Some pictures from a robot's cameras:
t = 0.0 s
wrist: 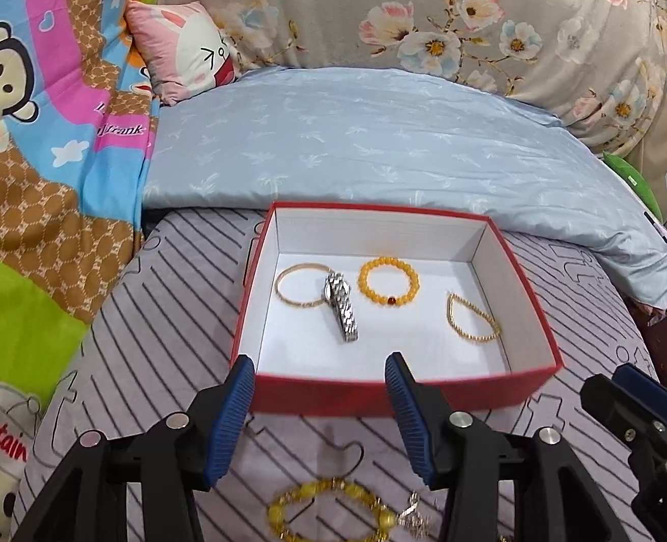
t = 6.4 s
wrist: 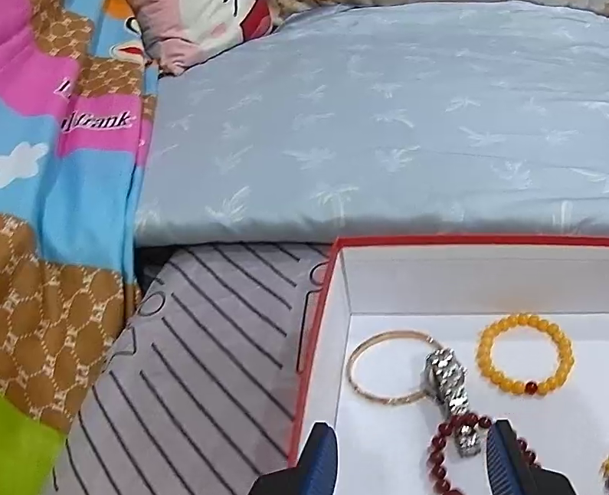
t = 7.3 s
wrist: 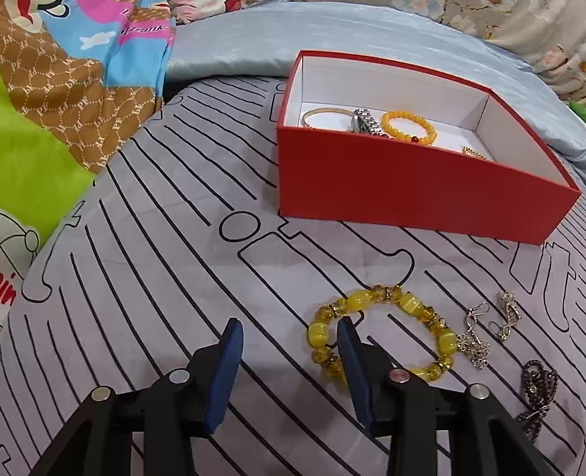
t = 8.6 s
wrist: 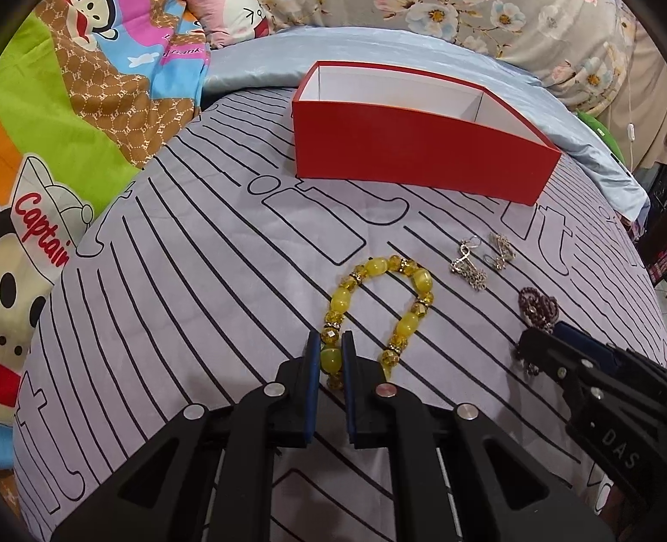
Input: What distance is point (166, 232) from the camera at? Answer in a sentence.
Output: The distance between the lens and point (166, 232) is 162 millimeters.
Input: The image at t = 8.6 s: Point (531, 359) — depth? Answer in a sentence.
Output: By my estimate, point (531, 359) is 109 millimeters from the camera.
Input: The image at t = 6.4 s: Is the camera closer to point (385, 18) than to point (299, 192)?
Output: no
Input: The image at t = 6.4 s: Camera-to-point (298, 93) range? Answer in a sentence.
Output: Seen from the camera, point (298, 93) lies at a depth of 586 millimeters.
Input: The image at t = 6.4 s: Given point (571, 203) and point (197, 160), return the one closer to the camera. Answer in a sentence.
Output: Between point (571, 203) and point (197, 160), the one that comes first in depth is point (571, 203).
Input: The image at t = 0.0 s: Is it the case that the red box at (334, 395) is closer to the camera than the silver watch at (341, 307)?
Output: yes
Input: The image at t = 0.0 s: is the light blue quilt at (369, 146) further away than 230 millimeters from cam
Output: yes
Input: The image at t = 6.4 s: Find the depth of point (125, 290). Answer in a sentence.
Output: Along the camera's viewing axis, point (125, 290) is 395 millimeters out.
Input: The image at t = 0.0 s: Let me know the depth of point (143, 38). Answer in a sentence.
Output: Along the camera's viewing axis, point (143, 38) is 535 millimeters out.
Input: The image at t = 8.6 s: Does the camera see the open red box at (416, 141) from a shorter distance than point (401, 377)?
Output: no
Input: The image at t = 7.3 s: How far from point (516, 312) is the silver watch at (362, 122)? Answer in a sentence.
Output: The distance from the silver watch at (362, 122) to point (516, 312) is 201 millimeters.
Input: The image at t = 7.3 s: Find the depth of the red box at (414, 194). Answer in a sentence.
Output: The red box at (414, 194) has a depth from the camera of 150 millimeters.
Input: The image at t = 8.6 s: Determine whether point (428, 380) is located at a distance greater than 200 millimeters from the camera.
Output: no
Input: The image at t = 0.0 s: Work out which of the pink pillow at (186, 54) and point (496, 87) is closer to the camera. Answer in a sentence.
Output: In the depth comparison of the pink pillow at (186, 54) and point (496, 87), the closer one is the pink pillow at (186, 54).
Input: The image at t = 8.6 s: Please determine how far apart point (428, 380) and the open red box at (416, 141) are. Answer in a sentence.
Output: The estimated distance from the open red box at (416, 141) to point (428, 380) is 155 millimeters.
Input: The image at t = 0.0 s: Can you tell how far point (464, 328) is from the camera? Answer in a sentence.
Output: Measured from the camera, point (464, 328) is 276 millimeters away.
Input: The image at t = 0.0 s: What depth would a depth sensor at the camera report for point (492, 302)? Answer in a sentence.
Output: The range from the camera to point (492, 302) is 291 millimeters.
